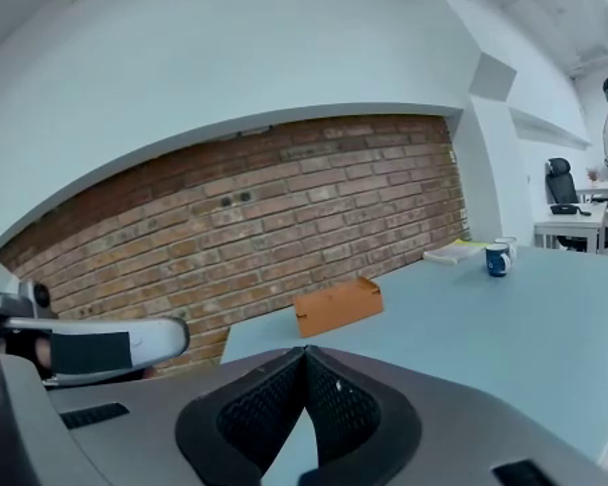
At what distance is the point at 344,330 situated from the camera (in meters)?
0.505

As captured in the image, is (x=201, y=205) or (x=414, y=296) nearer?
(x=414, y=296)

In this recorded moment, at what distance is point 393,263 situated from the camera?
2.734ft

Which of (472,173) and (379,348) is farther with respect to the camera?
(472,173)

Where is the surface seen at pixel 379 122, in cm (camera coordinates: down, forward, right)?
(-53.4, 79.1, 33.3)

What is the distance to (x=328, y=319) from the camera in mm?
516

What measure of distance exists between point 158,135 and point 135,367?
0.678m

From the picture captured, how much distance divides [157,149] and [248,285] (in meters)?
0.572

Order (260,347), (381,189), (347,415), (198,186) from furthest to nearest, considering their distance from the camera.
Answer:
(381,189)
(198,186)
(260,347)
(347,415)

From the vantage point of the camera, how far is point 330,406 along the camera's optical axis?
76 millimetres

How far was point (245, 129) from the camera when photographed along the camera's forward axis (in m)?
0.639

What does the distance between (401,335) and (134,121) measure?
3.199 ft

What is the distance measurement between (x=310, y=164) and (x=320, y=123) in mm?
180

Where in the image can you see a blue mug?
(497, 260)

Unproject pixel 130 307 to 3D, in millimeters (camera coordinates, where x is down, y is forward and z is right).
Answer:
(250, 630, -686)

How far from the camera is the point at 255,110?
558 millimetres

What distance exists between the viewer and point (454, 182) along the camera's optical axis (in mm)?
892

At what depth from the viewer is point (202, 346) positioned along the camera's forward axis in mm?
693

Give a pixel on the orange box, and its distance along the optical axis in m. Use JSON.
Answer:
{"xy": [340, 305], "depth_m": 0.518}
